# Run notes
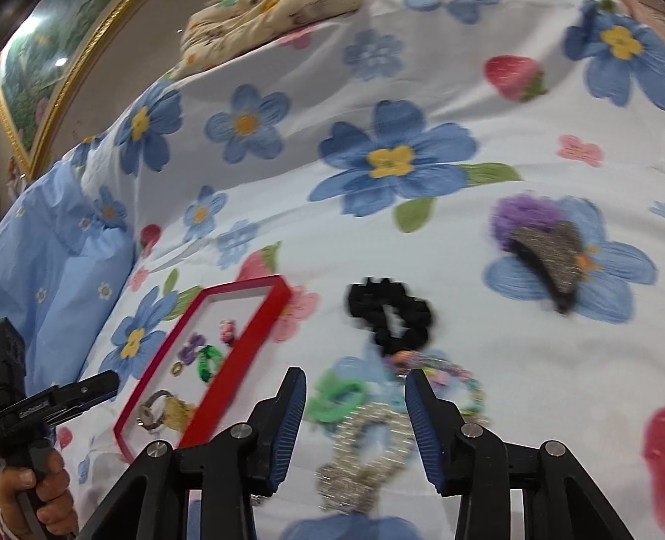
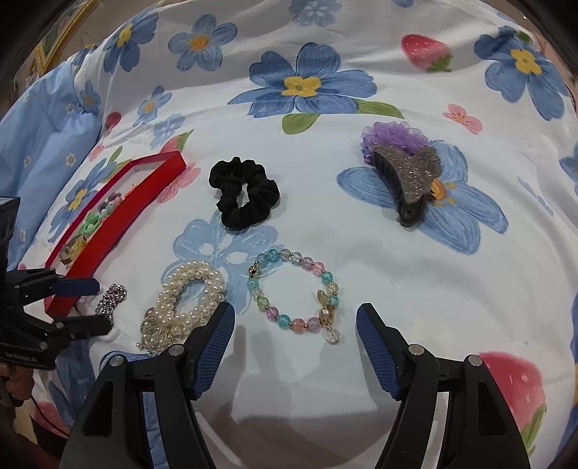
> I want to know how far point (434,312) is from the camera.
Around 12.0 centimetres.
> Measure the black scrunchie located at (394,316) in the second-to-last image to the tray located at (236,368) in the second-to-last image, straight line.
16.7 centimetres
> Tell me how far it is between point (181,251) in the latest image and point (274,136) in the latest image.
Looks like 19.1 centimetres.
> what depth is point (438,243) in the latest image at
Estimated at 14.5 centimetres.
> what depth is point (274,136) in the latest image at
27.1 centimetres.
